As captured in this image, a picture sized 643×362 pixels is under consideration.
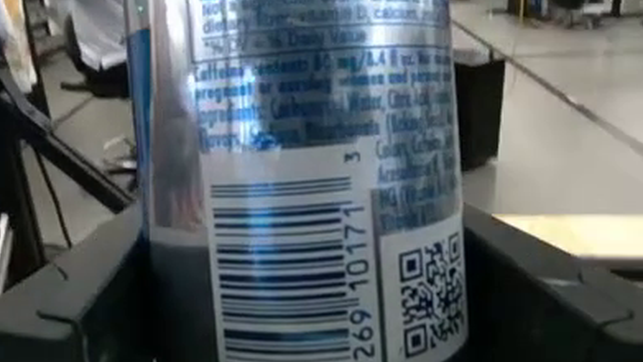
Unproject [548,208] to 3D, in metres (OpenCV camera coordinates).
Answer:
(0.971, 0.111, 2.465)

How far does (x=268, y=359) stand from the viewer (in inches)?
2.80

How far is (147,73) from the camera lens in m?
0.073

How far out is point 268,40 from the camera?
0.066m

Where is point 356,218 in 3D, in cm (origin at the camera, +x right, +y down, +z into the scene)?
(0.4, 0.5, 7.0)

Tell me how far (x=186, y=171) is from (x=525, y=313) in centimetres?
5.0

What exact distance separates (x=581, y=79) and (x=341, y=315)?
447.5cm

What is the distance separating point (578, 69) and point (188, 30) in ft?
15.353

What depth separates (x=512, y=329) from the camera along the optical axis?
0.081 m

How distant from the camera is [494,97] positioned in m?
2.838

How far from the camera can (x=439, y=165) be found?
77mm

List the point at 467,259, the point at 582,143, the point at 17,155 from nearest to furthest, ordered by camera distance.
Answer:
the point at 467,259
the point at 17,155
the point at 582,143

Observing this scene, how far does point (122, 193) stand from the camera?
1.772 ft

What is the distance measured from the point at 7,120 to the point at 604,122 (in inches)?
136.89

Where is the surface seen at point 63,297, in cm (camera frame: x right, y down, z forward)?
(-3.2, 1.5, 6.4)

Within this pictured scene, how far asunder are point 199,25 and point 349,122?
0.92 inches

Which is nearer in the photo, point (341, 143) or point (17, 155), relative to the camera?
point (341, 143)

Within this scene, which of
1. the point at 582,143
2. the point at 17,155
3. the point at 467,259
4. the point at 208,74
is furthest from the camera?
the point at 582,143

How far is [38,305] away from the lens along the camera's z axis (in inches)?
2.42

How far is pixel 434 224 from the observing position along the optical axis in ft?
0.253

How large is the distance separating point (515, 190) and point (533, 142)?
62.0 cm

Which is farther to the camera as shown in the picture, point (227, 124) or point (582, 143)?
point (582, 143)
